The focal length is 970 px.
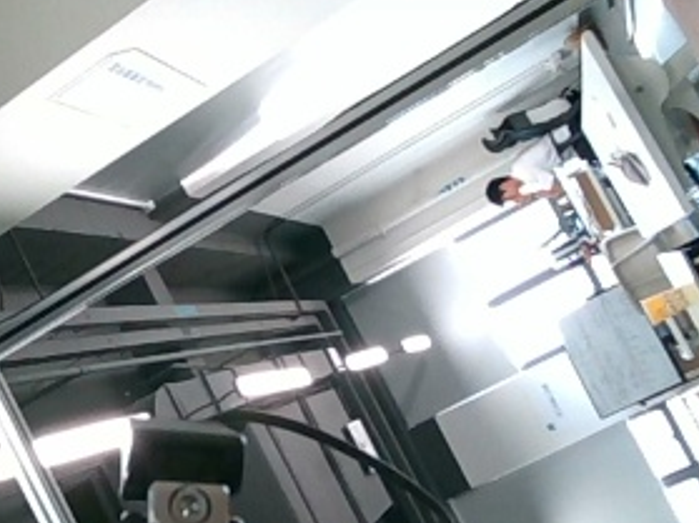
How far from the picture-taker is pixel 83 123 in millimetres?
3520

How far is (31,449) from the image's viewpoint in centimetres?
153.0

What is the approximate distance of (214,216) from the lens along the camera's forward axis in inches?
57.25

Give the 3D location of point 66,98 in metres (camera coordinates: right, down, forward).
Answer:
(-0.958, -0.548, 3.265)

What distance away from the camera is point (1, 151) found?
3384mm

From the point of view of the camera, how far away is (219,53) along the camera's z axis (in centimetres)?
350.7

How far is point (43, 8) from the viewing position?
3.039 metres

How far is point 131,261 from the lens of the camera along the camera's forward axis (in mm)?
1514

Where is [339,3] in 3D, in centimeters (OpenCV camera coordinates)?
(-4.5, -91.8, 360.9)

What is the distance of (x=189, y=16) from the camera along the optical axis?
10.373ft

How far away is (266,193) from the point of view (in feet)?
4.752

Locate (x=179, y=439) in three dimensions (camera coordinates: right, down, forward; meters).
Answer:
(-0.045, 0.047, 0.252)
